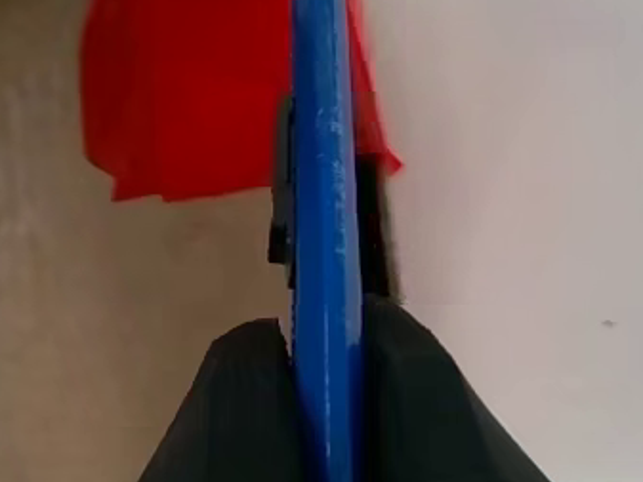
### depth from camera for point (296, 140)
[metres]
Around 0.085 metres

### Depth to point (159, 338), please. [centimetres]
Around 12.2 centimetres

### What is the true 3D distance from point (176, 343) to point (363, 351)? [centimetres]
Around 5.4 centimetres

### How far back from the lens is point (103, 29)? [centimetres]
Around 12.9 centimetres

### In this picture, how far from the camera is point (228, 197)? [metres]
Around 0.123 metres

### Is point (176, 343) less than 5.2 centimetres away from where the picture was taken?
Nope

